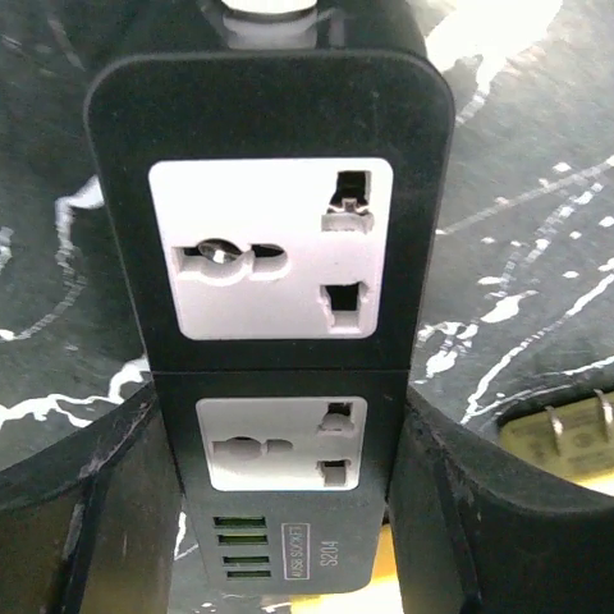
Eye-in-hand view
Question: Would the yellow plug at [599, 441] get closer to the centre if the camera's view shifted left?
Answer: No.

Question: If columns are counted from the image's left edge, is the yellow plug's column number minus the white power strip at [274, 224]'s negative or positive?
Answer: Positive.

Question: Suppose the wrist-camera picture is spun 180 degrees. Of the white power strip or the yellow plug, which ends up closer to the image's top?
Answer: The yellow plug.

